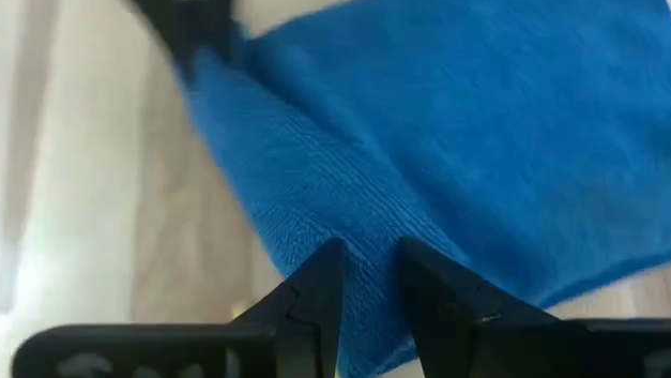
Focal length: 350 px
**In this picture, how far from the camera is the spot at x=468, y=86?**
136 mm from the camera.

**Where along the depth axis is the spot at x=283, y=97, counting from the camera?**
It's roughly 133 mm from the lens.

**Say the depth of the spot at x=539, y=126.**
Close to 133 mm.

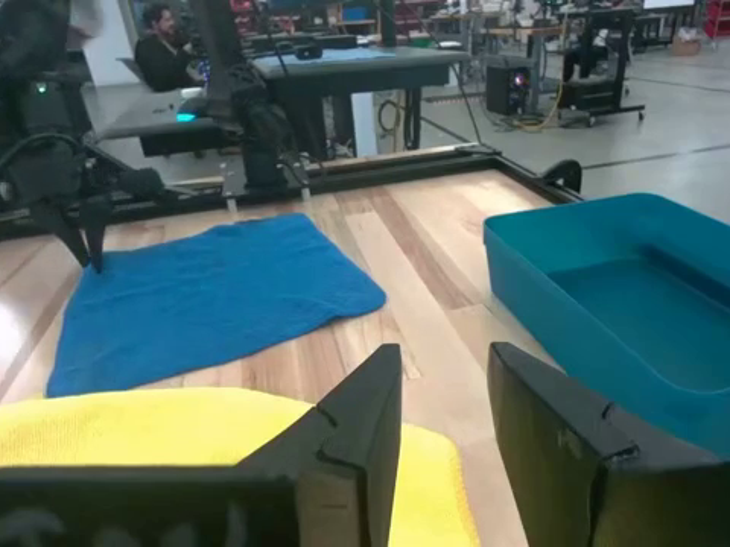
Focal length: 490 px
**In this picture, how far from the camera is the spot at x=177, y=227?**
686 mm from the camera.

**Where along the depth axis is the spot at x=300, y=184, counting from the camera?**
It's roughly 738 mm from the lens.

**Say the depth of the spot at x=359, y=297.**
Close to 473 mm.

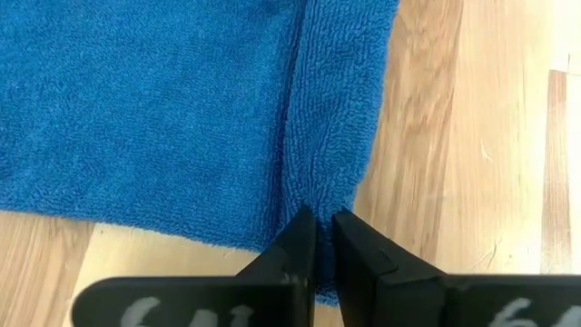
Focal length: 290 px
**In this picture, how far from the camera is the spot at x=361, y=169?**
106 mm from the camera.

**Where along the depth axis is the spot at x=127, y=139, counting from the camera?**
It's roughly 113 mm from the lens.

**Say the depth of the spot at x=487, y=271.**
Close to 114 mm.

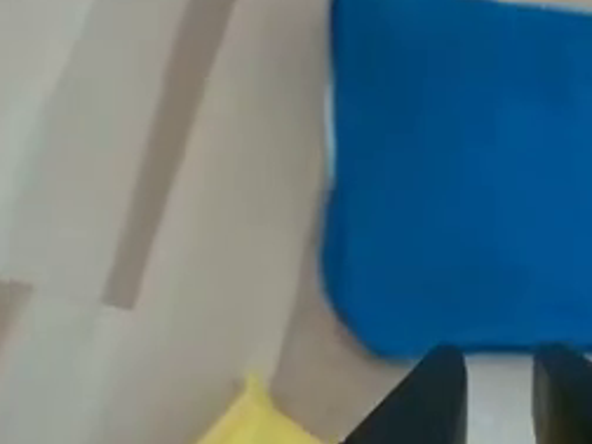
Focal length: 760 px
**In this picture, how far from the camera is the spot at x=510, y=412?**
227 mm from the camera.

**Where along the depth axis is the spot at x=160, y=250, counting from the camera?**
It's roughly 237 mm from the lens.

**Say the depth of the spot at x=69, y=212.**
Close to 239 mm.

